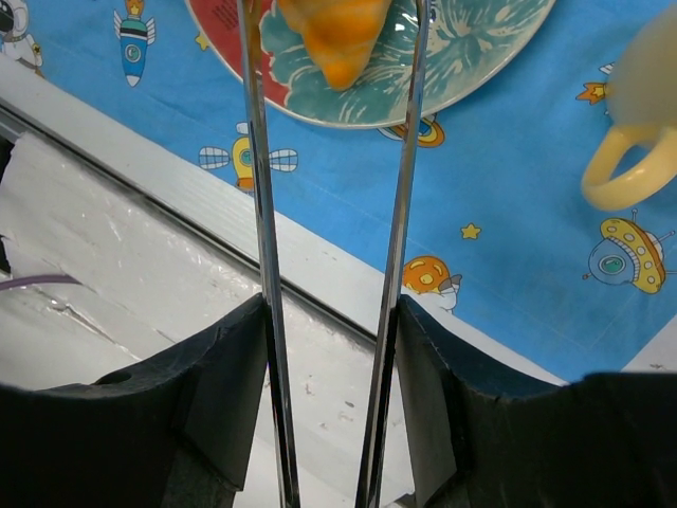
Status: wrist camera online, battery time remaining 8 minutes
Prompt: How much distance separates the camera from the point at (263, 464)? (Unit: mm) A rough figure will do. Digits only.
Response: 363

Prompt: Between the yellow cup at pixel (635, 116) and the point at (556, 258), what's the distance? (Unit: mm) A rough figure will do. Digits only.
Response: 100

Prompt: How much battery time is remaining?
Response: 8 minutes

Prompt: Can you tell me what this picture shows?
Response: A gripper with two shiny metal fingers reaches over a blue space-themed cloth holding a yellow mug and a patterned plate with an orange item on it.

Prompt: Which of the point at (323, 187) and the yellow cup at pixel (635, 116) is at the front, depth-wise?
Response: yellow cup at pixel (635, 116)

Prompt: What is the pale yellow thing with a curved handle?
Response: It is a yellow mug.

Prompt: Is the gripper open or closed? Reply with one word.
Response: Open

